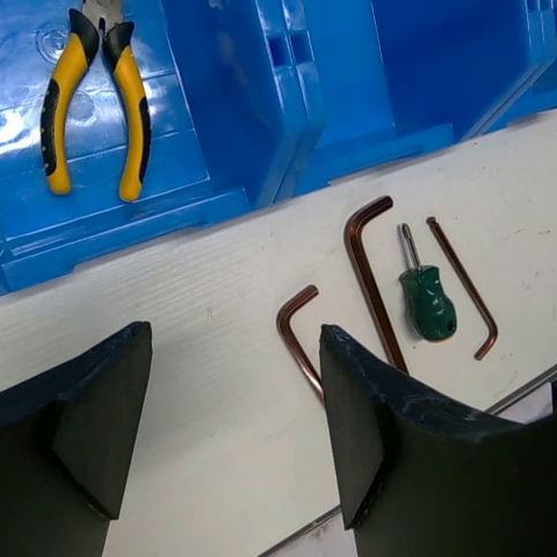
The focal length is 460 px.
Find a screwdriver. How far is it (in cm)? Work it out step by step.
Pixel: (433, 316)
Endpoints: (404, 290), (439, 275)
Size in pixels = √((439 − 404)² + (290 − 275)²) = 38 px
Physical size ≈ 2.9 cm
Distance from the camera = focal length × physical size / size in pixels = 460 × 2.9 / 38 = 35.1 cm
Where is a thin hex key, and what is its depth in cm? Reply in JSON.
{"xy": [309, 293], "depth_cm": 33.2}
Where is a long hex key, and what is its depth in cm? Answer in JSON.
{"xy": [368, 214], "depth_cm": 33.6}
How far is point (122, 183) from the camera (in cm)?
26.0
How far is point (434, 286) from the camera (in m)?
0.35
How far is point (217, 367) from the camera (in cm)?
31.8
